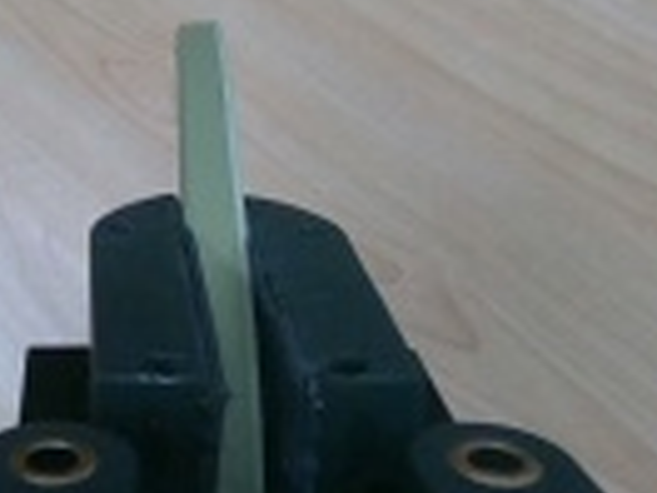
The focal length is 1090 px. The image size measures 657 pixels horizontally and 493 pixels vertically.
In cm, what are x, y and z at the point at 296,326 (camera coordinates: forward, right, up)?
(8.5, -0.3, -0.6)

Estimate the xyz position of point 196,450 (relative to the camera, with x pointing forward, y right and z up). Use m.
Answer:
(0.077, -0.009, -0.015)

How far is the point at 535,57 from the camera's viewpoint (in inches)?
12.64

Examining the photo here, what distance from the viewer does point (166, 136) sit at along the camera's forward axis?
0.976ft

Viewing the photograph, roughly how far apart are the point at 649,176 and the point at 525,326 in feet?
0.187

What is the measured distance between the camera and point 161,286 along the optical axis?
8.8cm

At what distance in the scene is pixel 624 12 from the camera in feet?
1.087

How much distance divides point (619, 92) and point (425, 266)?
0.079 metres

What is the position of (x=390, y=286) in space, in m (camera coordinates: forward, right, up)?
(0.283, 0.015, -0.010)

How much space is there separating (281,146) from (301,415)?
22.4 centimetres

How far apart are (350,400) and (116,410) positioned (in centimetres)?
1.6

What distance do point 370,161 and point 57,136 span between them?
86 millimetres

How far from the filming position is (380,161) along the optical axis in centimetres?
30.0

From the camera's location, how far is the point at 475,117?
310 mm

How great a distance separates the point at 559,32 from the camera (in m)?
0.326

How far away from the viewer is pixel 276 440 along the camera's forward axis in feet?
0.275

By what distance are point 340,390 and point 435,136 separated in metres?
0.233

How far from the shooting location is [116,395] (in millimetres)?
76
